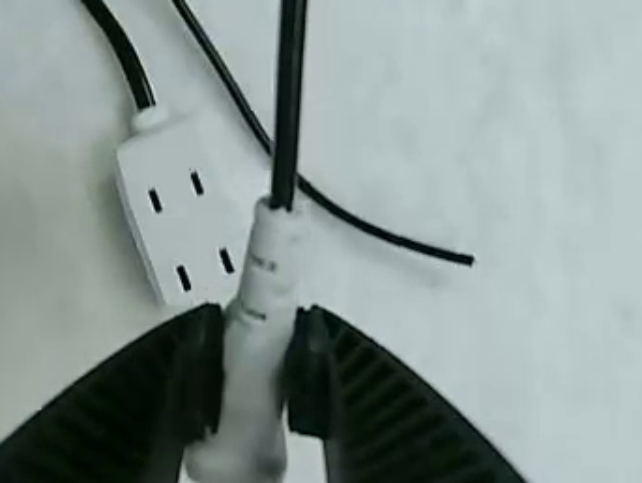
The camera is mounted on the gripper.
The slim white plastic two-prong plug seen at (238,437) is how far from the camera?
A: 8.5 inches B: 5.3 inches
B
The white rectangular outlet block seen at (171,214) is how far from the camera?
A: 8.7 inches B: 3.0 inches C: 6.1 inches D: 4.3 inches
A
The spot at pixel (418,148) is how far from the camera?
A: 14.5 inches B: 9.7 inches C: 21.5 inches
B
